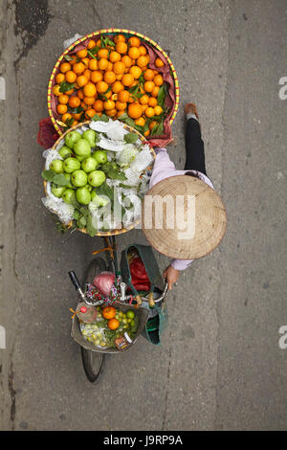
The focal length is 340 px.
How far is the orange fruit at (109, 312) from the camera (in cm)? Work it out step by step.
Opposite edges: (102, 312), (116, 312)
True span ≈ 9.0 cm
Span in pixels = 116 - 102 = 14 px
Depth = focal length × true span / span in pixels = 340 × 9.0 / 14 = 218.6 cm
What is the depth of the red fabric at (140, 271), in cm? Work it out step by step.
Opposite edges: (133, 256), (145, 292)
True span ≈ 26.4 cm
Span in pixels = √((145 - 133)² + (292 - 256)²) = 38 px
Depth = focal length × true span / span in pixels = 340 × 26.4 / 38 = 236.2 cm
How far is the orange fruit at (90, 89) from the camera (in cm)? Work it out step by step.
Opposite edges: (89, 82), (89, 97)
True span ≈ 8.8 cm
Span in pixels = 97 - 82 = 15 px
Depth = focal length × true span / span in pixels = 340 × 8.8 / 15 = 199.5 cm
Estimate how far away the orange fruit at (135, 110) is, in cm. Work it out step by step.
Opposite edges: (135, 103), (135, 119)
True span ≈ 10.0 cm
Span in pixels = 119 - 103 = 16 px
Depth = focal length × true span / span in pixels = 340 × 10.0 / 16 = 212.5 cm
